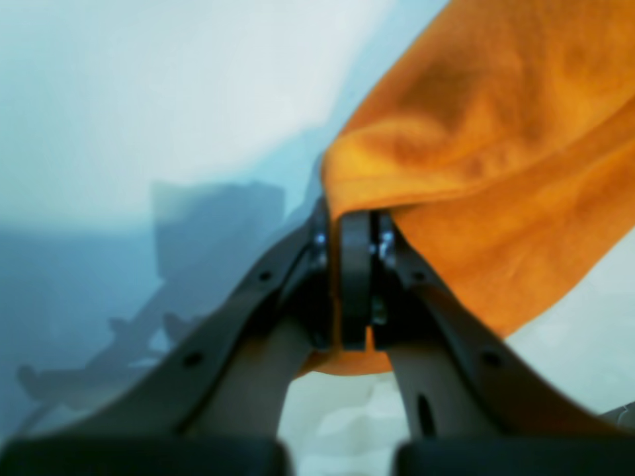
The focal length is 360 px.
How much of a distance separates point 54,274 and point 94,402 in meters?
0.06

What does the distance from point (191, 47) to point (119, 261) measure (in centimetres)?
7.1

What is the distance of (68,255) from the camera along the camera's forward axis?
0.12 metres

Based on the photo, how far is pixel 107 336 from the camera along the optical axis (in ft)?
0.45

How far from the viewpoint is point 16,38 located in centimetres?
9.8

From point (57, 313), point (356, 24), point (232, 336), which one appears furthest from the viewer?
point (57, 313)

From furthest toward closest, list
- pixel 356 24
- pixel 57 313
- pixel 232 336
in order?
pixel 57 313 > pixel 356 24 > pixel 232 336

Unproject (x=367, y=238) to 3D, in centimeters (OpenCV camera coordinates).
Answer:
(1.4, 0.0, 9.7)

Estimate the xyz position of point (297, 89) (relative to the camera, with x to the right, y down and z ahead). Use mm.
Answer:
(-5, -42, 102)

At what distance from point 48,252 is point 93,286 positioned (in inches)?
0.66

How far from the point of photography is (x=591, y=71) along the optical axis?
0.330 feet

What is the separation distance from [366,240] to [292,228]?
3.0cm

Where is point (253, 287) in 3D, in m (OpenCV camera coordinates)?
(-0.015, 0.011, 0.084)

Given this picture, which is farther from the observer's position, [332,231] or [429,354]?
[332,231]

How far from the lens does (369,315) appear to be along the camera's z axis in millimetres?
98

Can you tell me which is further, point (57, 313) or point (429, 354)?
point (57, 313)

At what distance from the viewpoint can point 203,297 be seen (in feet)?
0.42

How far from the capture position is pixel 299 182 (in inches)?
4.37

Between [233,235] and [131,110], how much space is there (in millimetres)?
45

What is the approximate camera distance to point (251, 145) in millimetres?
108

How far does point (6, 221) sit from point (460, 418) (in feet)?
0.46

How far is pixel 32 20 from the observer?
9.6cm

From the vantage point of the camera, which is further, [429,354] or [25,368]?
[25,368]
